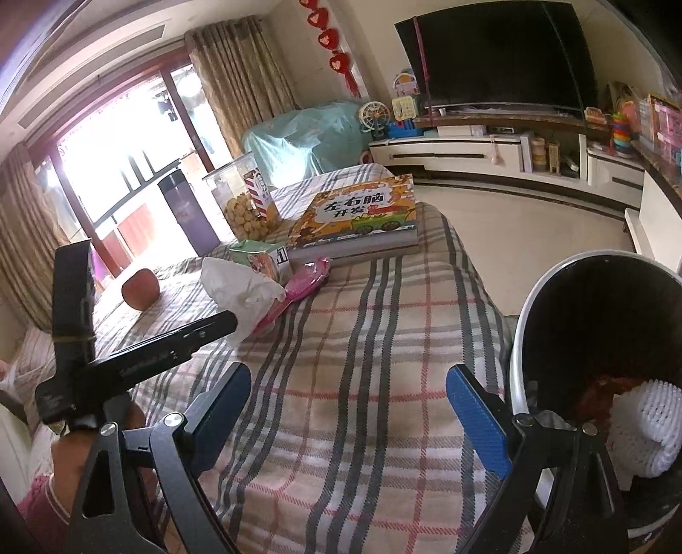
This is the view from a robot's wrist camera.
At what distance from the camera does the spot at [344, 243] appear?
Close to 26.4 centimeters.

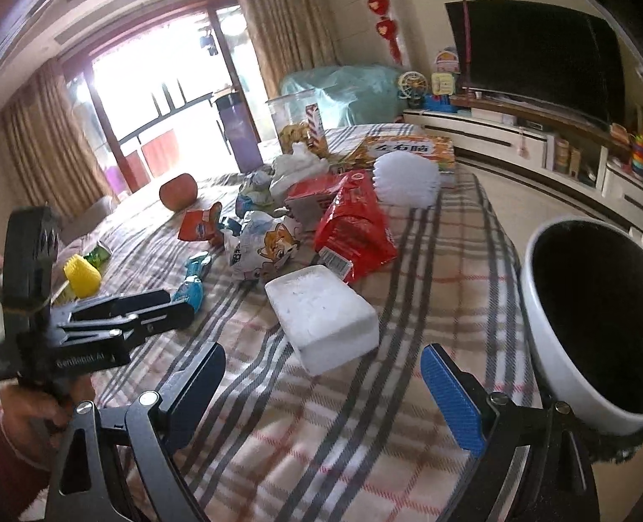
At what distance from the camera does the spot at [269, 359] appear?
Close to 16.3 centimeters.

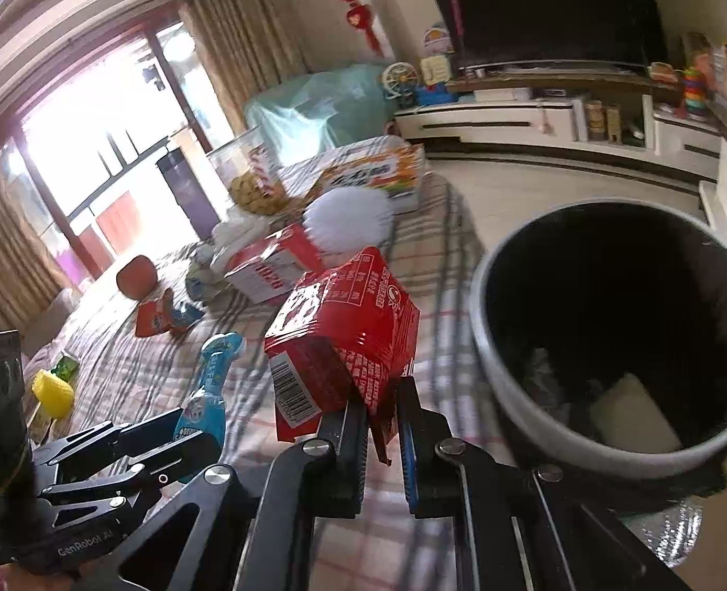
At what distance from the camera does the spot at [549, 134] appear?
Close to 120.4 centimeters.

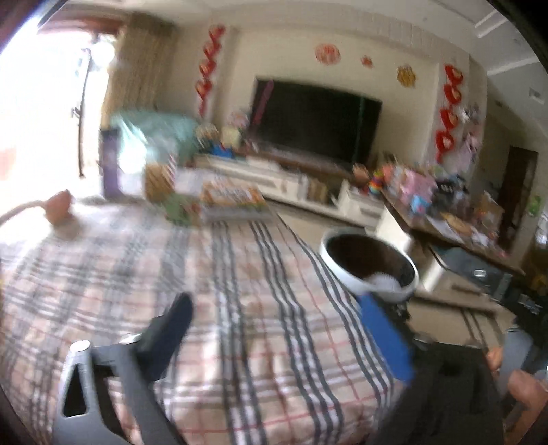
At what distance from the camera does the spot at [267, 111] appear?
Close to 170.7 centimeters.

